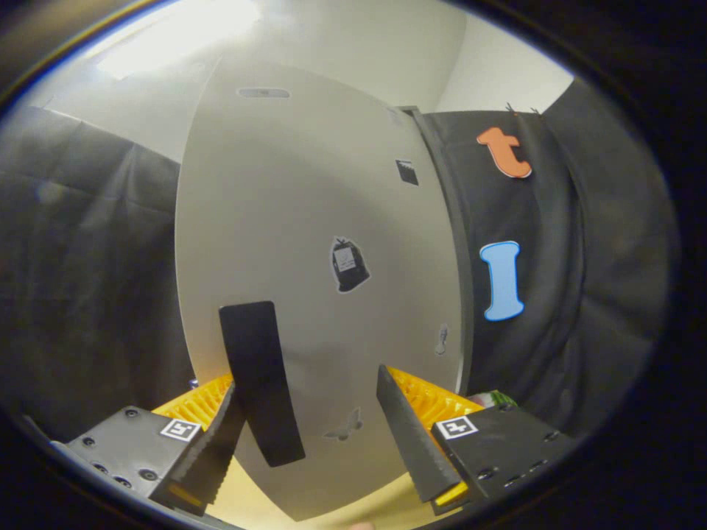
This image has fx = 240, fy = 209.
the surface at (495, 187) camera range: 765 mm
the surface at (468, 132) camera range: 791 mm
the surface at (169, 213) camera range: 693 mm
the surface at (496, 219) camera range: 767 mm
the surface at (431, 432) camera range: 66 mm
the surface at (410, 382) camera range: 117 mm
camera-to-surface at (482, 411) distance: 68 mm
